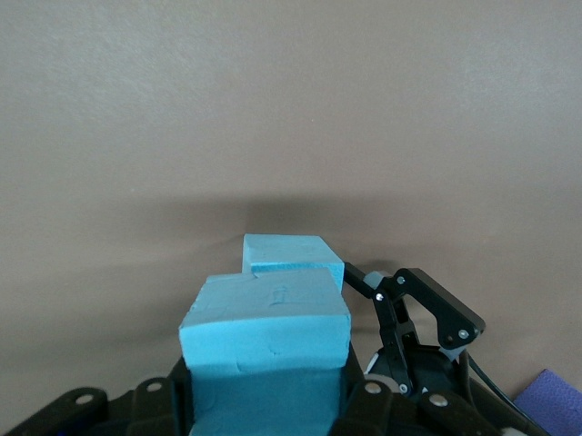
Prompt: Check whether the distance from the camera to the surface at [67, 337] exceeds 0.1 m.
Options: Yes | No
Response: Yes

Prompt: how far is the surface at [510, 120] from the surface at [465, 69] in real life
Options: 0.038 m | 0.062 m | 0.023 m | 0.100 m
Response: 0.062 m

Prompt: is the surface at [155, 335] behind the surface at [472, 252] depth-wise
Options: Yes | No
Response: No

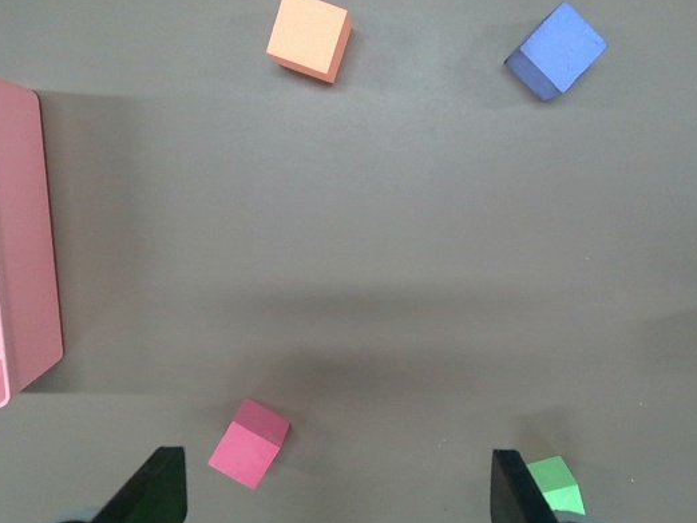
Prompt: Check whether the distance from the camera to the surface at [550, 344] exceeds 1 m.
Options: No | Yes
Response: No

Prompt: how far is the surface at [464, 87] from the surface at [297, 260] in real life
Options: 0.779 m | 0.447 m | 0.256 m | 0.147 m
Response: 0.256 m

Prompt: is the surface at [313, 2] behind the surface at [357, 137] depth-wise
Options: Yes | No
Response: No

